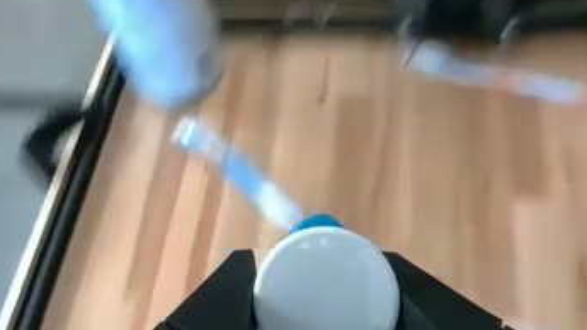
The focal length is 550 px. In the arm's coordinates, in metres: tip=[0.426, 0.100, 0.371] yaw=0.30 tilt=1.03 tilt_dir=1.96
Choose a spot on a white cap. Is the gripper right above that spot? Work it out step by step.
White cap: pixel (324, 281)
Where the gripper would land: (316, 288)
Offset right in the picture: about 0.002 m
Offset up in the picture: about -0.012 m
Picture right, in the arm's axes = (cos(yaw), sin(yaw)) = (cos(0.30), sin(0.30)) = (0.955, 0.296)
Picture up, in the arm's axes = (-sin(yaw), cos(yaw)) = (-0.296, 0.955)
Move = offset right * picture right + offset up * picture up = 0.002 * (0.955, 0.296) + (-0.012) * (-0.296, 0.955) = (0.005, -0.011) m
New position = tip + move = (0.426, 0.100) + (0.005, -0.011) = (0.431, 0.089) m
Length of the move = sqrt(0.005^2 + (-0.011)^2) = 0.012 m
Lined up (within 0.02 m)? 0.012 < 0.02, so yes
